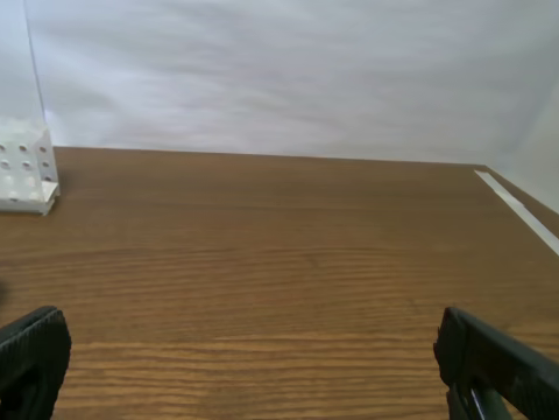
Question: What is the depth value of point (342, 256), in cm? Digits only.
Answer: 43.3

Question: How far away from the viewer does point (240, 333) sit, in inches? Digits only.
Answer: 12.4

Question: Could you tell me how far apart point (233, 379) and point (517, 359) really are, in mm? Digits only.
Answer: 240

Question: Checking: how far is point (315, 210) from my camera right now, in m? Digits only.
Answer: 0.513

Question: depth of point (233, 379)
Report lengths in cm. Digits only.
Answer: 27.6

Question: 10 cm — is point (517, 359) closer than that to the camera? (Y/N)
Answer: Y

